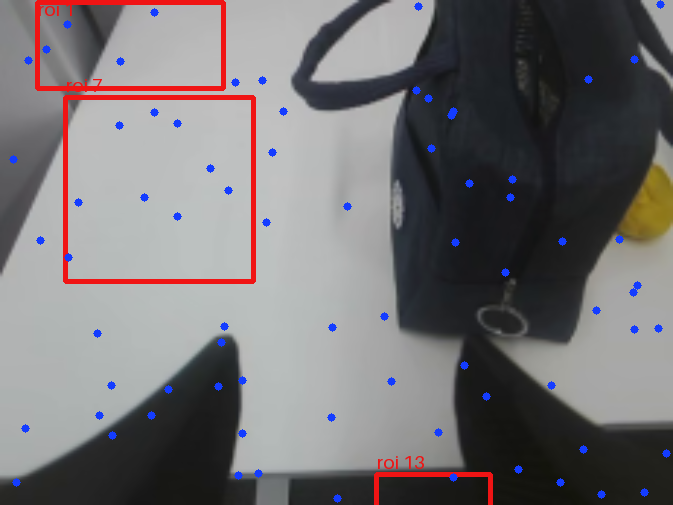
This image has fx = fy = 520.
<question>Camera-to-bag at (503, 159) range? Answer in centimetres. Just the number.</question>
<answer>23.2</answer>
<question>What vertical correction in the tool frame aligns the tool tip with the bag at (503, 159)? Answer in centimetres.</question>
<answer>2.1 up</answer>
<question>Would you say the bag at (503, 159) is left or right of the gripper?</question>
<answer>right</answer>
